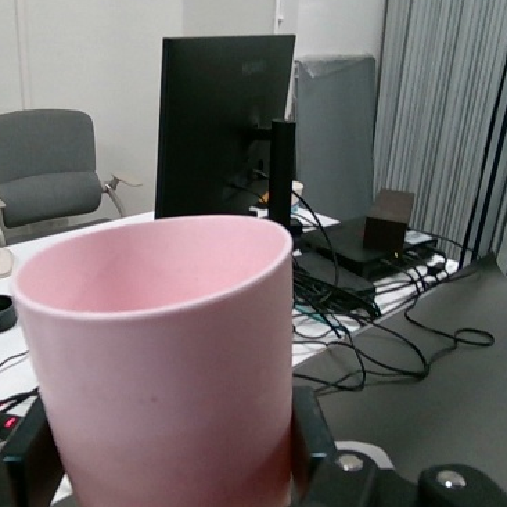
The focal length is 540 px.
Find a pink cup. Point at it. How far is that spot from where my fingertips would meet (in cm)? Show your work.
Where the fingertips would meet: at (180, 434), depth ~ 16.4 cm
Pink cup: at (158, 322), depth ~ 9.7 cm
Forward = object depth - fingertip depth = 9.7 - 16.4 = -6.7 cm
Right of the fingertips ~ 0.0 cm
Down from the fingertips ~ -4.6 cm
Distance = sqrt(forward**2 + right**2 + down**2) = sqrt((-6.7)**2 + 0.0**2 + (-4.6)**2) = 8.1 cm
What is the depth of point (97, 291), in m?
0.147
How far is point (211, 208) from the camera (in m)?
0.865
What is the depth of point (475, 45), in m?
2.092
